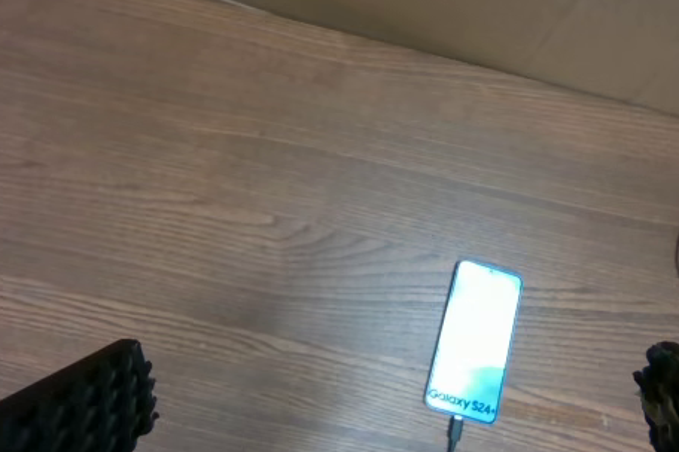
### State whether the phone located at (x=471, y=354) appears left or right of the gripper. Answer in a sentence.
The phone located at (x=471, y=354) is positioned to the gripper's right.

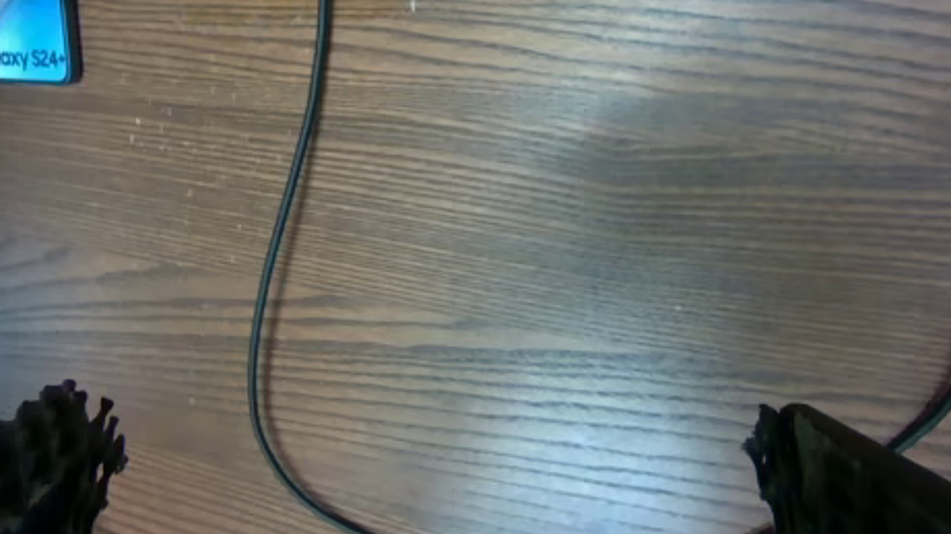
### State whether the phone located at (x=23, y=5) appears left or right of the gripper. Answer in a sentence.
The phone located at (x=23, y=5) is positioned to the gripper's left.

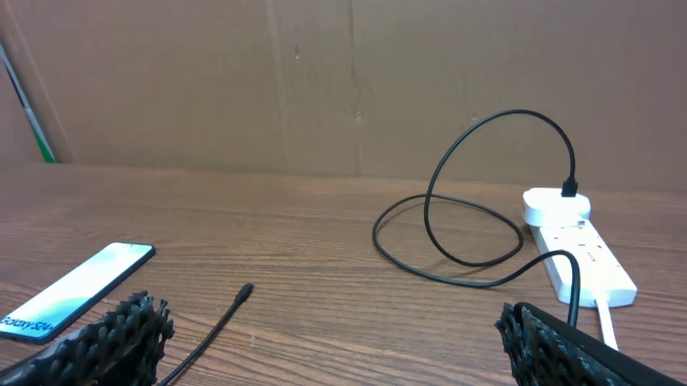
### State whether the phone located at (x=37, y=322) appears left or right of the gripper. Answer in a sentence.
The phone located at (x=37, y=322) is positioned to the gripper's left.

